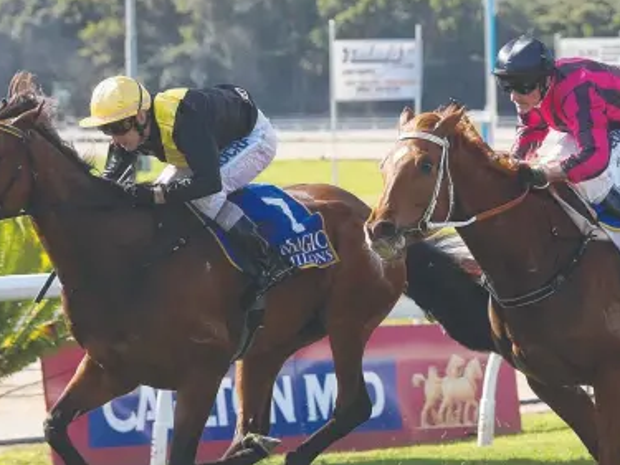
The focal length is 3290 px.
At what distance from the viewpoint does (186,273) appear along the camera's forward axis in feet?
39.4

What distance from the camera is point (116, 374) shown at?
1189 cm

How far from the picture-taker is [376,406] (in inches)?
735

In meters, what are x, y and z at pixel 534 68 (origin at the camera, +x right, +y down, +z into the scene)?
(0.83, -0.60, 12.11)

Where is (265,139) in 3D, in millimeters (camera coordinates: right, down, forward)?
(-176, -365, 12975)

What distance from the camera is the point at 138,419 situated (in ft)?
56.5

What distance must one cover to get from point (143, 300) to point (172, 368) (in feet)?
0.99

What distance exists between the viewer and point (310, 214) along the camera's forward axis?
13057mm

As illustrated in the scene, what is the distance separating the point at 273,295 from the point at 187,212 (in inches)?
29.1

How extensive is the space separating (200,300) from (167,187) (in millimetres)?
447

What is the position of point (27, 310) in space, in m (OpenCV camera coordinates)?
(-1.51, 0.42, 17.59)

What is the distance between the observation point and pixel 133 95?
11.6 metres

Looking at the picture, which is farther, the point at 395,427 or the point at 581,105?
the point at 395,427

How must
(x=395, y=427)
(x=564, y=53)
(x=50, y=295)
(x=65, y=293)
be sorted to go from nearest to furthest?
1. (x=65, y=293)
2. (x=50, y=295)
3. (x=395, y=427)
4. (x=564, y=53)

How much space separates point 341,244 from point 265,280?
3.11 feet

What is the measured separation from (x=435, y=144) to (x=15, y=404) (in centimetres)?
1428

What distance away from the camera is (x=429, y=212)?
11263 millimetres

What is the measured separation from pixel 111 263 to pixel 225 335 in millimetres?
614

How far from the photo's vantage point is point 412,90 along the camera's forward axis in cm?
5323

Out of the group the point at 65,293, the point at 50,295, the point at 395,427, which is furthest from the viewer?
the point at 395,427

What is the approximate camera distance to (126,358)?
462 inches

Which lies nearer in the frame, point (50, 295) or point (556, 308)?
point (556, 308)

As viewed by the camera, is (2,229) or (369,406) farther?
(2,229)
